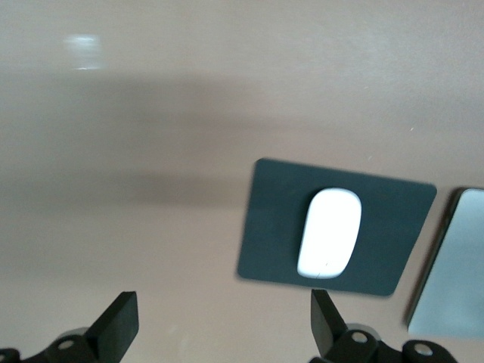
Planning a pinch grasp on the mouse: how wide is it? Answer: roughly 2.3 inches
How far from the camera would you say the mouse is? Answer: roughly 12.7 inches
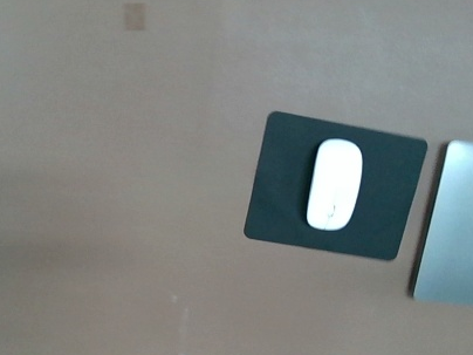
How far from the camera would you say the mouse is? Answer: roughly 21.7 inches
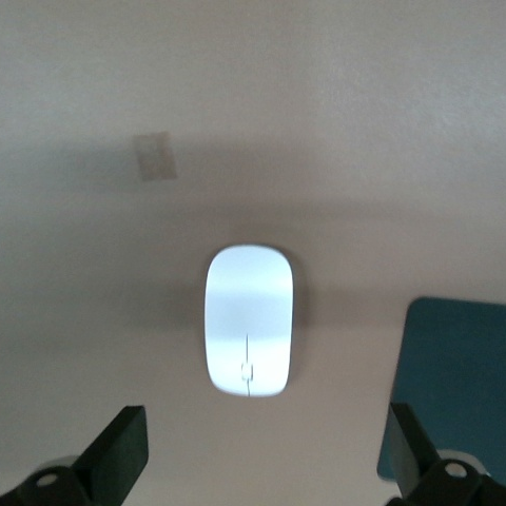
How far from the camera would you say the mouse is? Answer: roughly 10.8 inches
